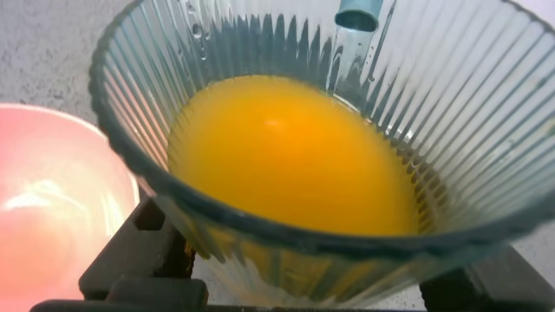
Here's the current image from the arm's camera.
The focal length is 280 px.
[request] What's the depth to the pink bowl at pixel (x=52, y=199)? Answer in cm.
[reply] 19.7
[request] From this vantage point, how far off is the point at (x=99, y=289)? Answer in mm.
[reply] 63
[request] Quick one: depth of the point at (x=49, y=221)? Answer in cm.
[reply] 19.6
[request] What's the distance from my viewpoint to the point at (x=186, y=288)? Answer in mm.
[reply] 62
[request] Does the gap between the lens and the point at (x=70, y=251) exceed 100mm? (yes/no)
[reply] yes
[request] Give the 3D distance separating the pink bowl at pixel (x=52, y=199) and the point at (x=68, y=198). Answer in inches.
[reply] 0.4
